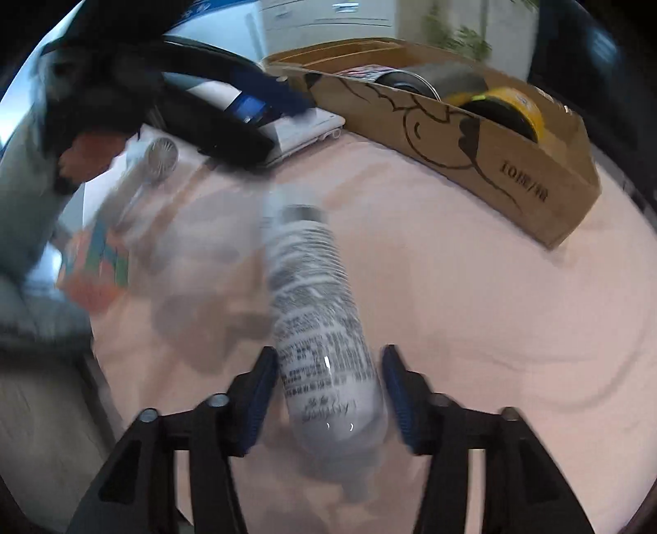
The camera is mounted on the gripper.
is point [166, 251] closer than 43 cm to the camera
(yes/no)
Yes

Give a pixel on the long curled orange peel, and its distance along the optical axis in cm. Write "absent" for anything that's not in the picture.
absent

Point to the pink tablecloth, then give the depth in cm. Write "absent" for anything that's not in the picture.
[472, 308], 15.6 cm

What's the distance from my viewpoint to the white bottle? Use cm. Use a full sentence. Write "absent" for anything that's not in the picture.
The z-distance from the camera to the white bottle is 10.6 cm.

